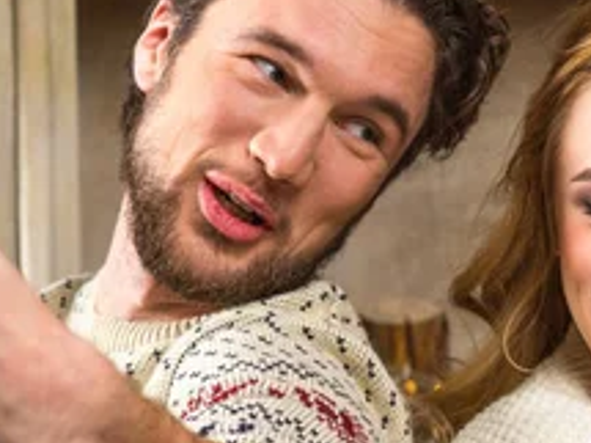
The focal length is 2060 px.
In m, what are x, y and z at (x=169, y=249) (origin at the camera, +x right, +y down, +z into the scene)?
(-0.09, 0.02, 1.47)

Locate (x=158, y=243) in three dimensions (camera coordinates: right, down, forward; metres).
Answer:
(-0.10, 0.02, 1.47)

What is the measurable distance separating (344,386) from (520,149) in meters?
0.44

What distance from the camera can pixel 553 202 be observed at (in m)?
1.61

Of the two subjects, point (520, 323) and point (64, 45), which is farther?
point (64, 45)

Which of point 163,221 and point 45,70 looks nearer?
point 163,221

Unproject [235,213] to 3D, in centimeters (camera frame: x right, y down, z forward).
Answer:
(-4, -1, 146)

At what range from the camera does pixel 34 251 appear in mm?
2972

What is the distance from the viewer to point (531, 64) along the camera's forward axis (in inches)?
142

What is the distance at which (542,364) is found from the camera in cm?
161

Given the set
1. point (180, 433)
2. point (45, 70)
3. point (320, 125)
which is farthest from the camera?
point (45, 70)

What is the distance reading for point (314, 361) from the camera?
50.5 inches

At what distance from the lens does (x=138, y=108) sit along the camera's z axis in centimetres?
161

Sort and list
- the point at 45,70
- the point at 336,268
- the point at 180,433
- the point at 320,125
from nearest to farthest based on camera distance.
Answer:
the point at 180,433, the point at 320,125, the point at 45,70, the point at 336,268

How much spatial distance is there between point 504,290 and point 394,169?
0.60 feet

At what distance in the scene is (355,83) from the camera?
4.86 feet

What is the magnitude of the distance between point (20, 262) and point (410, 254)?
857mm

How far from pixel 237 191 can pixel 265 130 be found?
47mm

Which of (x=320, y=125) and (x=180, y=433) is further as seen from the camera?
(x=320, y=125)

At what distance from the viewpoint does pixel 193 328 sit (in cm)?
139

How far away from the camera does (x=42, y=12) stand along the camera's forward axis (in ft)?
9.84

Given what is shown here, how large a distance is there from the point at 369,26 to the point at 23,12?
156 cm

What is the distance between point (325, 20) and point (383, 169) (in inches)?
4.7
